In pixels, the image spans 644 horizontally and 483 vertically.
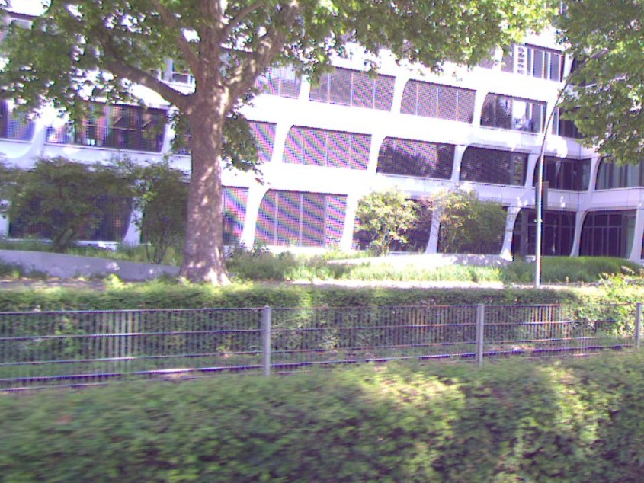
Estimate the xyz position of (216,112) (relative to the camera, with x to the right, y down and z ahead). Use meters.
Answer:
(-2.91, -3.53, 22.19)

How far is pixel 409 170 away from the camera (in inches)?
1793

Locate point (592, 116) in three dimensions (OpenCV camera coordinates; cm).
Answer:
(1135, -506, 3034)

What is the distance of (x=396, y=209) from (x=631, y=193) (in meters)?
18.7

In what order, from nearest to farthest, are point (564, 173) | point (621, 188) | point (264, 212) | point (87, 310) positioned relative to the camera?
point (87, 310) < point (264, 212) < point (621, 188) < point (564, 173)

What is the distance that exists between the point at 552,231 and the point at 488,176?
6614 millimetres

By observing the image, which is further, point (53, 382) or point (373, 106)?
point (373, 106)

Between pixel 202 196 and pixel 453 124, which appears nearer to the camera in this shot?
pixel 202 196

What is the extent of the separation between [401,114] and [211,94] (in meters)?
24.8

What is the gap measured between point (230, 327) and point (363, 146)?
34676 mm

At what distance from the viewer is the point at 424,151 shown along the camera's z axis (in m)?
46.2

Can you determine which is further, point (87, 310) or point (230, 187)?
point (230, 187)

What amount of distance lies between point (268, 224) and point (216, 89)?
67.9 feet

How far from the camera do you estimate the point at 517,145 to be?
1914 inches

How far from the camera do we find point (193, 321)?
10.4m

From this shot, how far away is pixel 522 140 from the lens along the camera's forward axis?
48628 mm

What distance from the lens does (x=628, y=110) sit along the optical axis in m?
33.7

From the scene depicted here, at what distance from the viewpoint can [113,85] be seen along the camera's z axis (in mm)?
26099

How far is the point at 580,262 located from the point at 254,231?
16559mm

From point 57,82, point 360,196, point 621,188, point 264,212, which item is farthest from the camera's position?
point 621,188

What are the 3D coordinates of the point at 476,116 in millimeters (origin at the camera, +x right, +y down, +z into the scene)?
(9890, -7738, 47245)

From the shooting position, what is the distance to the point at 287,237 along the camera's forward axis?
125ft

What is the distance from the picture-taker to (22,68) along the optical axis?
22.1 metres
